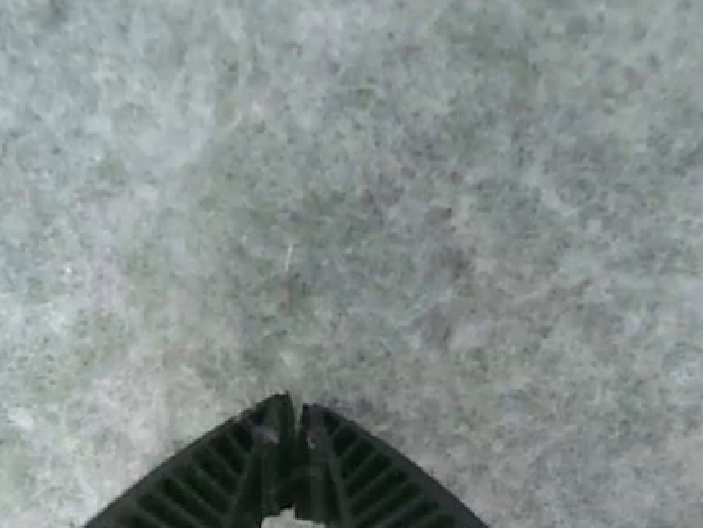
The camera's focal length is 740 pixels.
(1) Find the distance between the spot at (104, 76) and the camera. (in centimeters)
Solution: 12.5
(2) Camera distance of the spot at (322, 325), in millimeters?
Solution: 129
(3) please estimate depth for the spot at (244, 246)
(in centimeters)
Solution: 12.8
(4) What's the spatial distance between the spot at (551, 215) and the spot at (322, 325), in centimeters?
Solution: 4.2
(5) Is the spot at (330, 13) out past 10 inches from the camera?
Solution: No
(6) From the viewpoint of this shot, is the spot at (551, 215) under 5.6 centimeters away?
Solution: No
